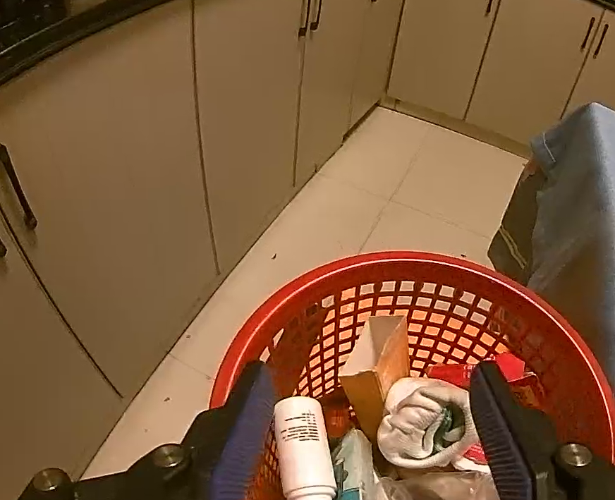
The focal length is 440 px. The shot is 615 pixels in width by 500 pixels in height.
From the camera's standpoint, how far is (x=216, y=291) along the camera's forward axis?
3.638 ft

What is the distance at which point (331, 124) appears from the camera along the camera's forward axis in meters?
1.358

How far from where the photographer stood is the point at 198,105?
2.366ft

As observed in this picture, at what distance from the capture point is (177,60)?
61.6 centimetres

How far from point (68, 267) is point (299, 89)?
2.374 feet

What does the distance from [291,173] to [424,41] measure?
79.7 cm

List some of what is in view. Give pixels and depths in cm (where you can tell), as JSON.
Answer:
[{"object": "red mesh basket", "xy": [417, 263]}, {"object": "cardboard box", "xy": [379, 367], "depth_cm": 24.4}, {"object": "cluttered black counter", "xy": [22, 36]}, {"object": "white spray bottle", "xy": [302, 465], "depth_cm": 21.3}, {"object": "balled white sock", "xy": [421, 427], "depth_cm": 23.3}]

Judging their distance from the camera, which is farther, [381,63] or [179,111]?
[381,63]

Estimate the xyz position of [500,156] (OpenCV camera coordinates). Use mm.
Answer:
(768, -383, 1602)

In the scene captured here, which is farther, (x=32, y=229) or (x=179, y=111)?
(x=179, y=111)

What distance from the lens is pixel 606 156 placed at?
36.5 cm

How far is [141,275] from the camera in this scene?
767mm

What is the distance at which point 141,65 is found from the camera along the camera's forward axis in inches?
21.81

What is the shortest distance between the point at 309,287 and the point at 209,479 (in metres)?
0.162

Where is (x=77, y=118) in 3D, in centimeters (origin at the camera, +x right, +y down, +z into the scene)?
(-30.4, -16.8, 49.2)

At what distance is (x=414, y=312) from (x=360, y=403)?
6.9cm

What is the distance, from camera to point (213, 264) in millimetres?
1028
